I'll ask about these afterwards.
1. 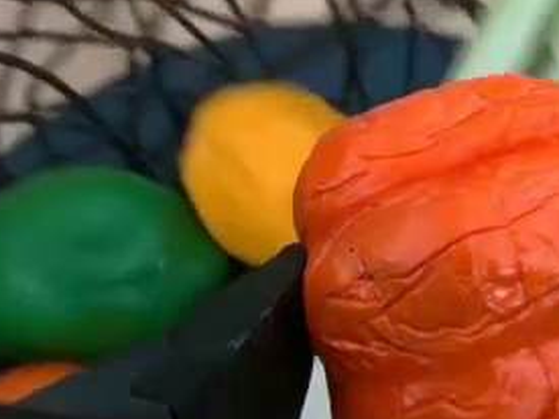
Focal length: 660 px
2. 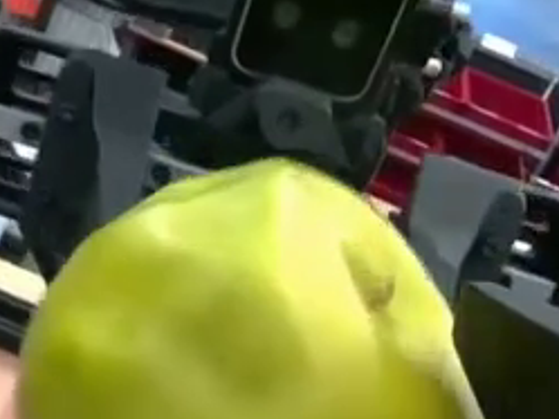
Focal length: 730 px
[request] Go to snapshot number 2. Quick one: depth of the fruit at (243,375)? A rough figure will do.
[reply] 0.10 metres
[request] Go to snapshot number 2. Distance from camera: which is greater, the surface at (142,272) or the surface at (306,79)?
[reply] The surface at (306,79)
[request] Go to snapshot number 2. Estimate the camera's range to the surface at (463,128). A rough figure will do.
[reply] 4.47 metres
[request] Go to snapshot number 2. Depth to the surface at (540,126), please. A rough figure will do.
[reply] 4.57 metres
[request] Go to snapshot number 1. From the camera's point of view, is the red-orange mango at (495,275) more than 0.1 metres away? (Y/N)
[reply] N
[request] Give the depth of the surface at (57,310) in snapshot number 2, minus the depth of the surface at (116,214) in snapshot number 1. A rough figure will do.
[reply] -0.11 metres
